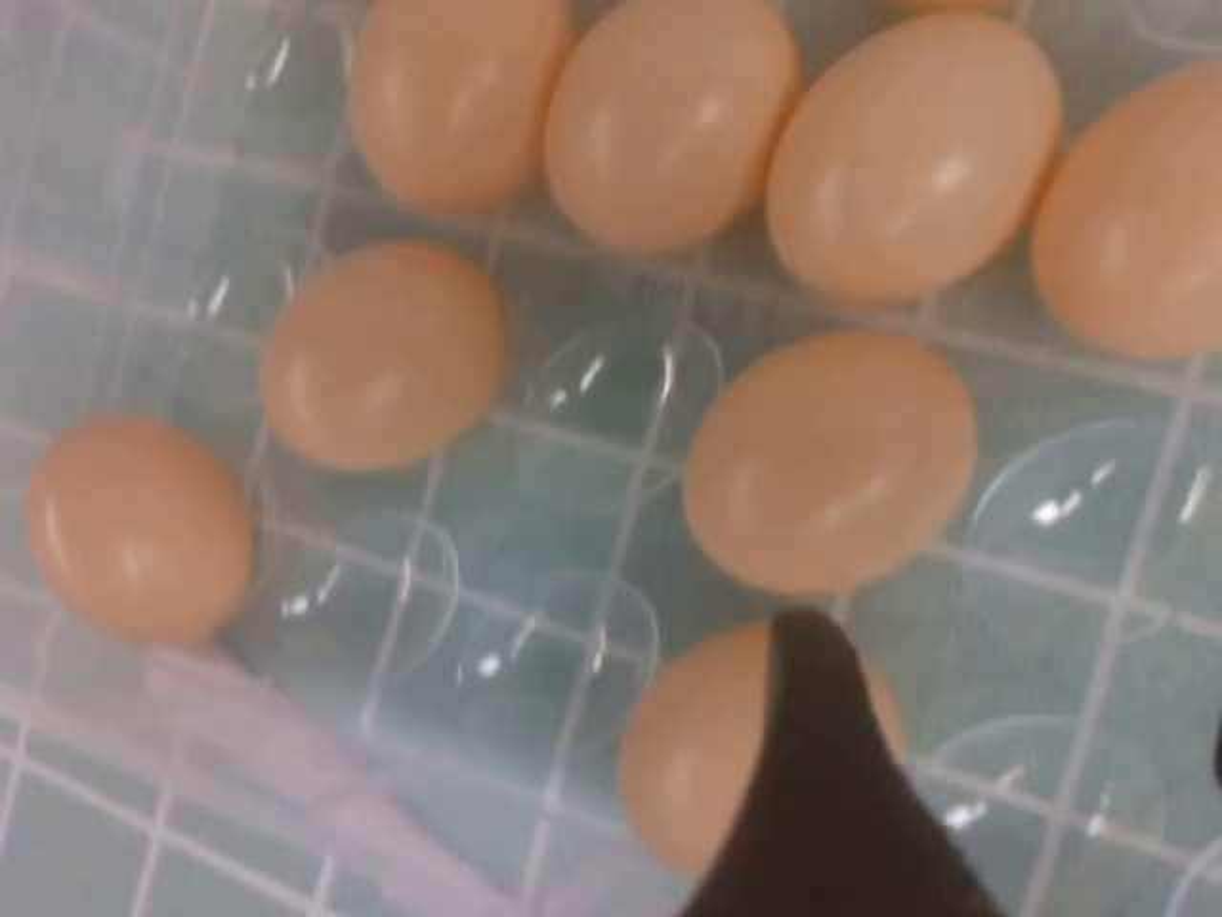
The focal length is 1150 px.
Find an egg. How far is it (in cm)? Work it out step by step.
Pixel: (697, 765)
Edges: (649, 851), (742, 627)
Span in the image = √((742 - 649)² + (851 - 627)²) = 243 px
True span ≈ 4.3 cm
Distance = focal length · true span / span in the image = 1150 · 4.3 / 243 = 20.3 cm
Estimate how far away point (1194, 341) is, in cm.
18.0
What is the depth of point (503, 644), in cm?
25.5
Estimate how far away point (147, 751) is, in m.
0.292
